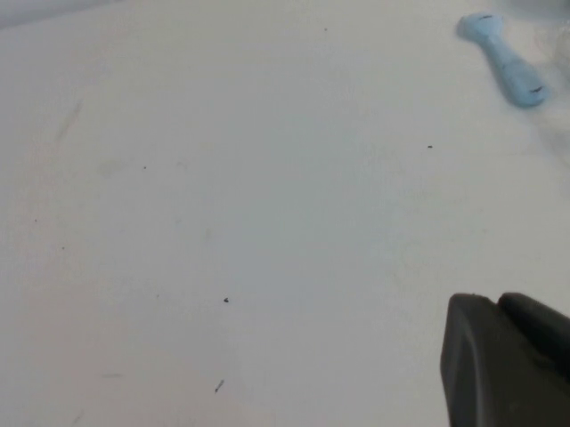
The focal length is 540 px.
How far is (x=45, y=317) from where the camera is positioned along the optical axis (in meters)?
0.32

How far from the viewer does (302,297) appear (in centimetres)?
29.0

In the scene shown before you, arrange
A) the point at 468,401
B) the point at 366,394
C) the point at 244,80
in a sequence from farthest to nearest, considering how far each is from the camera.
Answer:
the point at 244,80 > the point at 366,394 > the point at 468,401

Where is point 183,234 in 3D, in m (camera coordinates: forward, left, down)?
(0.349, 0.067, 0.011)

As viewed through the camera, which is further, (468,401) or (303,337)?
(303,337)

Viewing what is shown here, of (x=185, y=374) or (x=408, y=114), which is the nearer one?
(x=185, y=374)

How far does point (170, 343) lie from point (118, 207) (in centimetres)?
13.8

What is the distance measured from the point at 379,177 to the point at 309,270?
0.280 feet

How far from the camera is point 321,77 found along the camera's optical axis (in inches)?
17.99

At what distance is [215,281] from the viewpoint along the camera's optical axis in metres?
0.31

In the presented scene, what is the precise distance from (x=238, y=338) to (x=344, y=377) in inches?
2.38

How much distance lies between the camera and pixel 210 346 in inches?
11.03

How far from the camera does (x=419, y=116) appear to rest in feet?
1.26

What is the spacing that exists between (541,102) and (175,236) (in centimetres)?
25.5

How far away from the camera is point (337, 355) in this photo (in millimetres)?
260

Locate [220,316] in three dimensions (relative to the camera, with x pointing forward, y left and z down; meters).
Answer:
(0.293, 0.036, 0.053)

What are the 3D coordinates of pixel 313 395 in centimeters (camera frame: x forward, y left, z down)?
(24.7, -1.2, 8.1)

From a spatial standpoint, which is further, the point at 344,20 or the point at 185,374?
the point at 344,20

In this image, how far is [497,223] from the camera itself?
0.30 metres

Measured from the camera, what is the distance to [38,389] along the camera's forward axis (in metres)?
0.28

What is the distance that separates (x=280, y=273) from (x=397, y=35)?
0.28 meters

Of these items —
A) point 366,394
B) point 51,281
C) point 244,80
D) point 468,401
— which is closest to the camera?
point 468,401

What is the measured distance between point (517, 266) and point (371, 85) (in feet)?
0.68
